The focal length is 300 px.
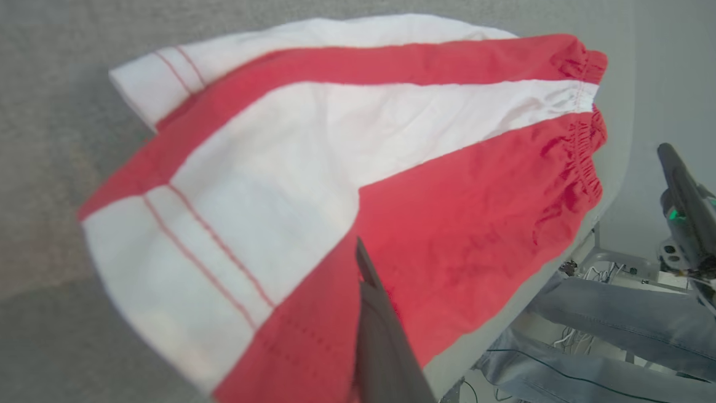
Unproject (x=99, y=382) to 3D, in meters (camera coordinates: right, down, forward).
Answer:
(-0.105, 0.074, 0.115)

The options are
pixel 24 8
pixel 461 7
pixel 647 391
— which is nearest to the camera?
pixel 24 8

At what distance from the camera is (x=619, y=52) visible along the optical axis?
1.341 ft

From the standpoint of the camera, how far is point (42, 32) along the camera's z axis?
3.75 inches

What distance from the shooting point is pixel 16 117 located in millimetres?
93

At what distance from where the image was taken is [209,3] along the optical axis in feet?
0.408

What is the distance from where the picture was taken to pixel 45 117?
0.098 m

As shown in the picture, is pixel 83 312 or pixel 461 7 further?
pixel 461 7

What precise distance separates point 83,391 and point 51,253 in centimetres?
5.8

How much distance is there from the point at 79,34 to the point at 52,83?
0.068 feet

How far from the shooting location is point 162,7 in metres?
0.115

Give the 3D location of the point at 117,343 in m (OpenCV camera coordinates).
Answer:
(-0.098, 0.058, 0.117)

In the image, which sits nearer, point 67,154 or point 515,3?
point 67,154

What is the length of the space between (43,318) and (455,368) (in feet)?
0.998

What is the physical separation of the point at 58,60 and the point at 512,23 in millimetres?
294

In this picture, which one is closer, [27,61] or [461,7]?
[27,61]

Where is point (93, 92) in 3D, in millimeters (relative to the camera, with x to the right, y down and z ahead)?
(-98, -41, 105)

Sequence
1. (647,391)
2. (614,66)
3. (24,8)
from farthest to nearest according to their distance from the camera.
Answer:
(647,391)
(614,66)
(24,8)

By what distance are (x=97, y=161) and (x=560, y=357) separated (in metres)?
1.089

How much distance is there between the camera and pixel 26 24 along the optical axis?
0.093m

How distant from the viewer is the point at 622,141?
1.522 feet

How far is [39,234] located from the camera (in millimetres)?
100
